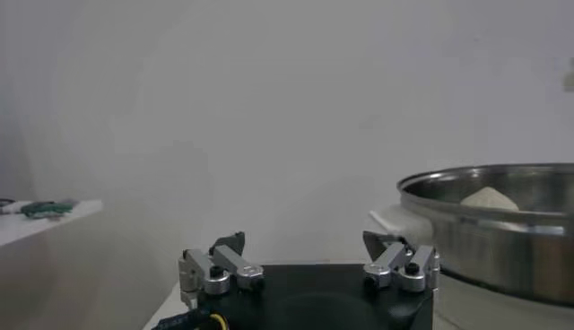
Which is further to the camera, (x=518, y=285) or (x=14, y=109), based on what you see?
(x=14, y=109)

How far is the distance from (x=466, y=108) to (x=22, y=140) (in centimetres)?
98.1

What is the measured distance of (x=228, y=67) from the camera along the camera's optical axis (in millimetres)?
624

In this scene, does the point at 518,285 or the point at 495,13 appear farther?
the point at 495,13

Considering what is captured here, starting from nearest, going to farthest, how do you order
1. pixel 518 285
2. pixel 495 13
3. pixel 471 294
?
pixel 518 285
pixel 471 294
pixel 495 13

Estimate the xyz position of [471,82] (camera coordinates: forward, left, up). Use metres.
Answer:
(0.623, -0.387, 0.181)

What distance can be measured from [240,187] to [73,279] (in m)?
0.462

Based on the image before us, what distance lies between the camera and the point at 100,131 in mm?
646

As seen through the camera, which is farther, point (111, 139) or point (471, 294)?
point (111, 139)

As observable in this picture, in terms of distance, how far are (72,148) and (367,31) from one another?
27.28 inches

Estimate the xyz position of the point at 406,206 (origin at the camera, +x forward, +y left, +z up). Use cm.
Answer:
(33.5, -13.3, -4.4)

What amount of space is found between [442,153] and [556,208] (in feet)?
0.809

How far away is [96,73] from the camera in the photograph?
62.9 centimetres

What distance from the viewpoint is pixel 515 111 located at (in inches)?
24.75

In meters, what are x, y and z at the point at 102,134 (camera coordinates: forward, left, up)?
(0.647, 0.415, 0.073)

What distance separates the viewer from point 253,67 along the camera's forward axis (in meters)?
0.624

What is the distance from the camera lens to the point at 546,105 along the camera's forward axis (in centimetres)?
62.4

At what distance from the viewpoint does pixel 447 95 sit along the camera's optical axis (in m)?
0.627

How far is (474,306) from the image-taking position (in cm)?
26.6

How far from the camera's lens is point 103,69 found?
62.8cm

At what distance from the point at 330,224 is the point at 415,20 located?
1.550 ft

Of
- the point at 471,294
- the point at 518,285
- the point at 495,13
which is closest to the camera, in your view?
the point at 518,285

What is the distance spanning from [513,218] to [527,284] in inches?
2.11
